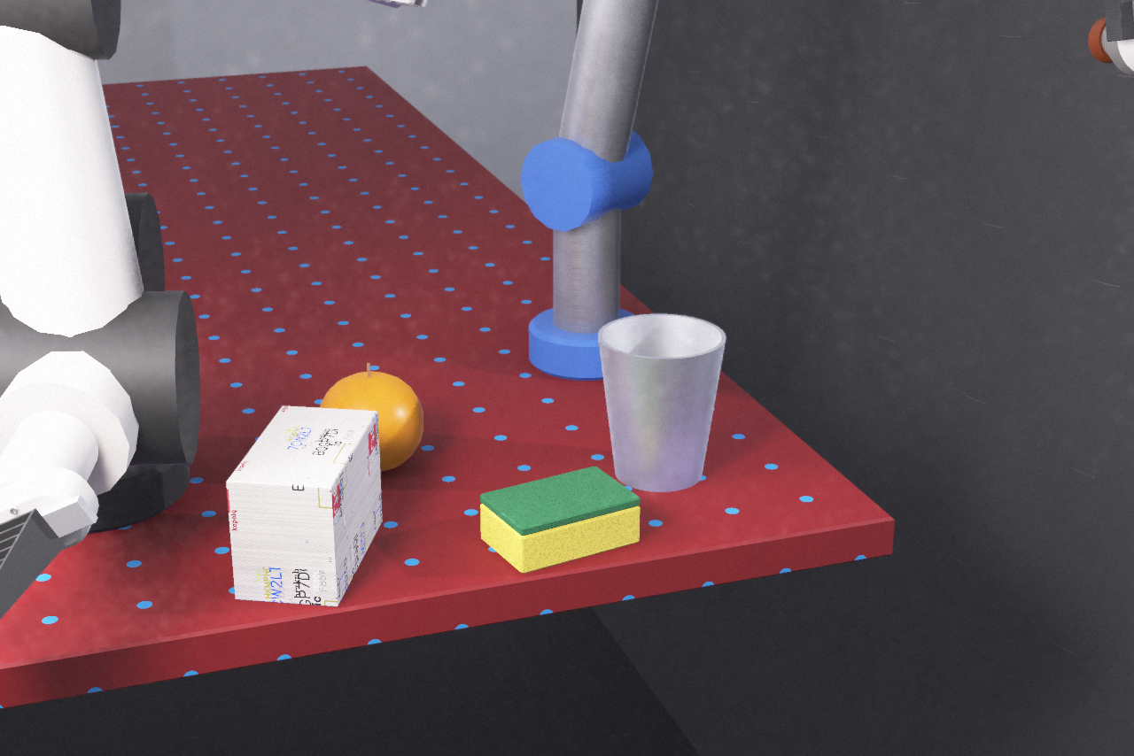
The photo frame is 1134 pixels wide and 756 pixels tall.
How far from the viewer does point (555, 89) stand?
449.3 centimetres

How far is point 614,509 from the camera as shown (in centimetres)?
114.7

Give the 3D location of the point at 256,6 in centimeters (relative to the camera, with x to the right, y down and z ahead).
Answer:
(-76.5, -91.6, 433.8)

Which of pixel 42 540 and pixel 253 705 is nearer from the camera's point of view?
pixel 42 540

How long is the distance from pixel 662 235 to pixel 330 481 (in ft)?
4.65

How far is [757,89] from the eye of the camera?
2.08 meters

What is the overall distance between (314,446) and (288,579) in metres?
0.09

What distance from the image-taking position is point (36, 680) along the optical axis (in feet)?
3.40

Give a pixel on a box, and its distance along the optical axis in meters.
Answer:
[305,505], 1.064 meters

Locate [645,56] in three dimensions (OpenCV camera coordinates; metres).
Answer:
(0.060, -0.248, 1.355)

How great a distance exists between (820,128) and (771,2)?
18.1 cm

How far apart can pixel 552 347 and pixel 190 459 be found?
0.41 meters

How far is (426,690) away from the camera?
2.70 metres

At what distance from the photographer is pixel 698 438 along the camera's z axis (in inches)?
48.51

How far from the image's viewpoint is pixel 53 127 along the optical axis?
1019 mm

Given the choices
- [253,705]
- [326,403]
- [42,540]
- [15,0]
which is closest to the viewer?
[42,540]

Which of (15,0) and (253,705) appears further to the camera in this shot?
(253,705)

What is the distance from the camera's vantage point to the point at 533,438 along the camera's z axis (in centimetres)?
132.6
